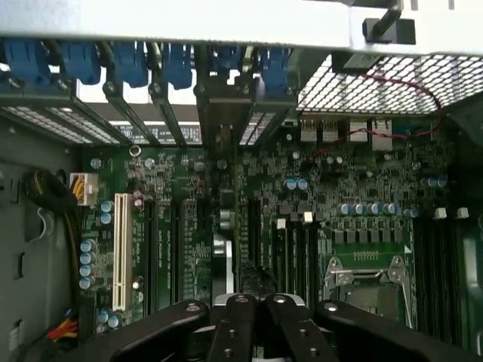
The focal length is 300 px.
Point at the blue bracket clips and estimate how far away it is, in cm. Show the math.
Pixel: (129, 61)
Edges: (116, 66), (146, 61)
Size in pixels = sqrt((146 - 116)^2 + (66 - 61)^2) = 30 px
True size: about 1.2 cm
Distance = focal length * true size / size in pixels = 300 * 1.2 / 30 = 12.0 cm
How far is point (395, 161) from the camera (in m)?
0.258
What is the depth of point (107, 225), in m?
0.229
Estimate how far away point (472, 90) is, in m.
0.174
